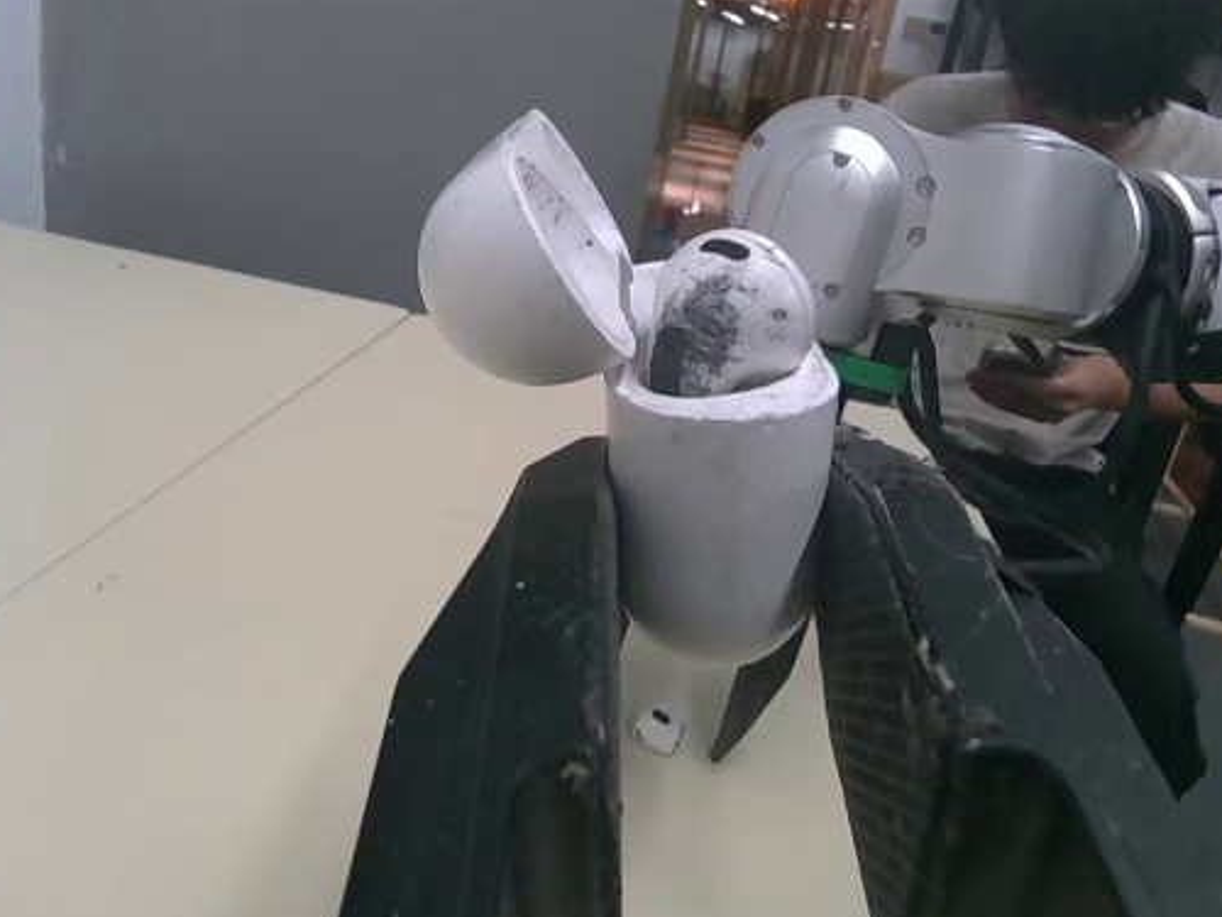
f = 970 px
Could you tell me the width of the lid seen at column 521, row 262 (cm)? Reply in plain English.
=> The lid seen at column 521, row 262 is approximately 1.8 cm in width.
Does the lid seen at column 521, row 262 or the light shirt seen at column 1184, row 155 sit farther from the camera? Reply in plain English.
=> Ranking the lid seen at column 521, row 262 and the light shirt seen at column 1184, row 155 by depth, the farther comes out as the light shirt.
